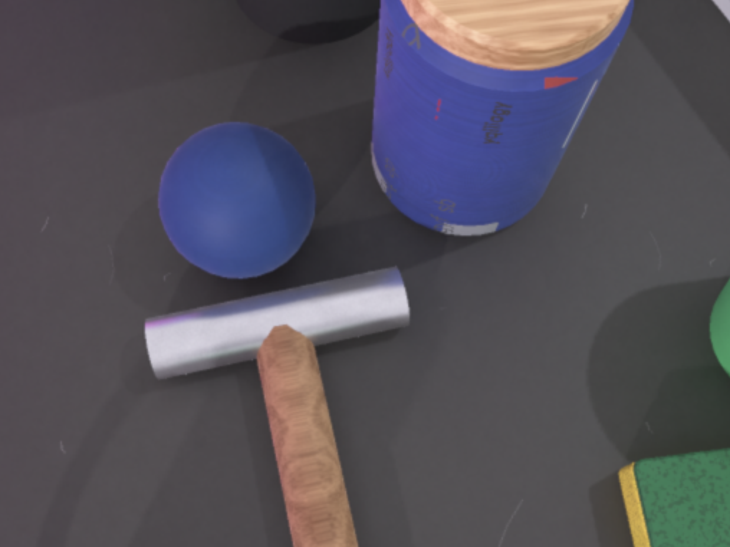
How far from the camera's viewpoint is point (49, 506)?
0.36 m

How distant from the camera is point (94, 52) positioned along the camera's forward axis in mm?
439

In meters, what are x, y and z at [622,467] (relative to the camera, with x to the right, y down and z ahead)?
(0.111, 0.083, 0.374)

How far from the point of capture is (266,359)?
0.36m

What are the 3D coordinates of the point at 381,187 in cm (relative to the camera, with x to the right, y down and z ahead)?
(0.8, -4.1, 41.0)

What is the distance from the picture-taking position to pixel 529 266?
0.41 metres

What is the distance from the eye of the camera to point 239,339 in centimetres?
36.4

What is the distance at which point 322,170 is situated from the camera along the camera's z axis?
0.42m

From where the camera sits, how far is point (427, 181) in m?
0.36

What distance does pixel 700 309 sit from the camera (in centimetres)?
40.0

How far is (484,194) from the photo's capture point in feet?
1.19

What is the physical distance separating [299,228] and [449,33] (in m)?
0.12

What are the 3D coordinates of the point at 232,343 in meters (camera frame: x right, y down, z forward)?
(-0.056, 0.029, 0.364)
